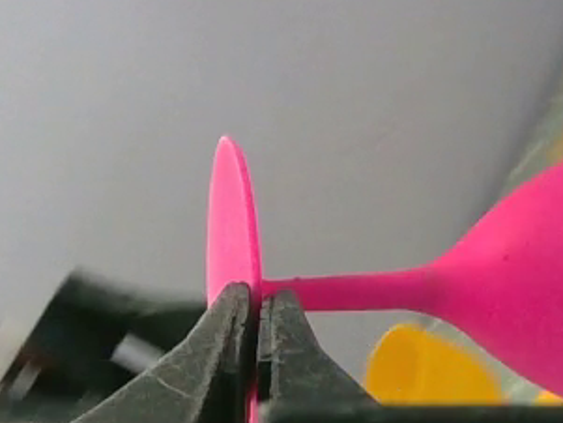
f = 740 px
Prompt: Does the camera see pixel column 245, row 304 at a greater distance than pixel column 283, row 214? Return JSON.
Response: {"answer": false}

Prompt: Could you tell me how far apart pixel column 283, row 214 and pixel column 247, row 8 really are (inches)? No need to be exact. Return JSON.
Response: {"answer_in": 9}

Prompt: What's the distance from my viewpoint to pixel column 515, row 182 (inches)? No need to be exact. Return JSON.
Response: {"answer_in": 32}

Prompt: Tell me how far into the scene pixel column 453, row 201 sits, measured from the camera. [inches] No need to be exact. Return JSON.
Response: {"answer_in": 34}

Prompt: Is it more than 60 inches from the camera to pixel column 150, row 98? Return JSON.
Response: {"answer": false}

